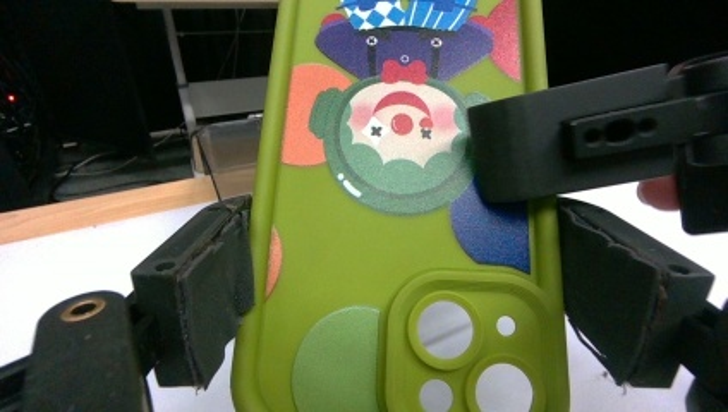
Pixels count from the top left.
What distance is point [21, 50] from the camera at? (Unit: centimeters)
144.0 cm

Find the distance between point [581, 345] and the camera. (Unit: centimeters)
26.6 cm

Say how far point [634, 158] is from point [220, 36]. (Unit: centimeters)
171.4 cm

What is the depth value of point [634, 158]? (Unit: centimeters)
8.2 cm

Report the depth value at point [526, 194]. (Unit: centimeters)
8.5 cm

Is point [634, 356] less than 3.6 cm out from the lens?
No

